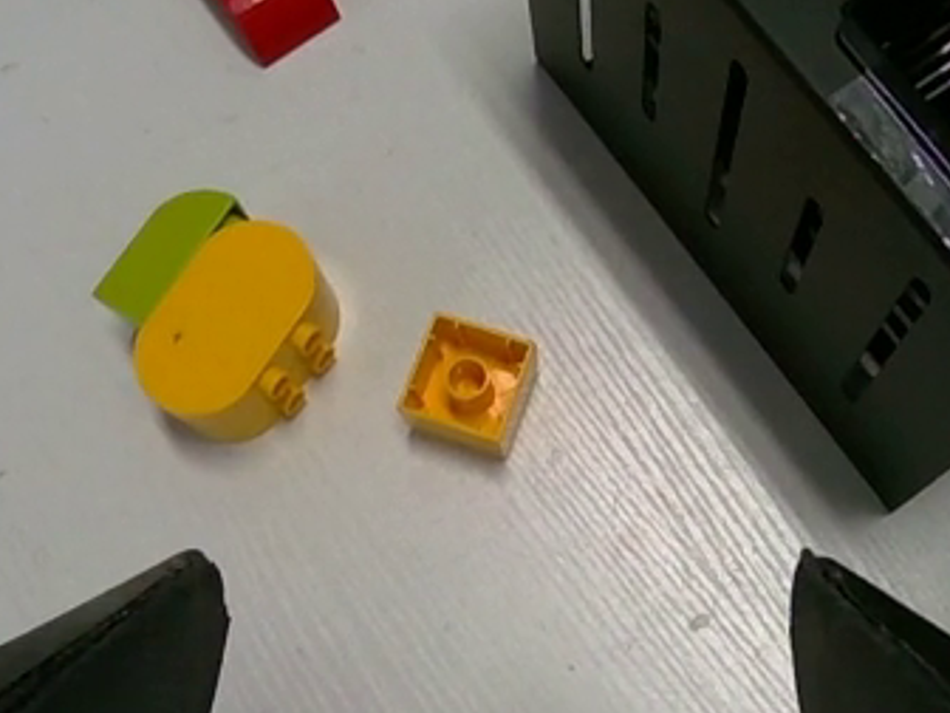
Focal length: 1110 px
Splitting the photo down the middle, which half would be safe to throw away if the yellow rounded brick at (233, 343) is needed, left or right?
right
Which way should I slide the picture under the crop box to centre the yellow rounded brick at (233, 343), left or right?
right
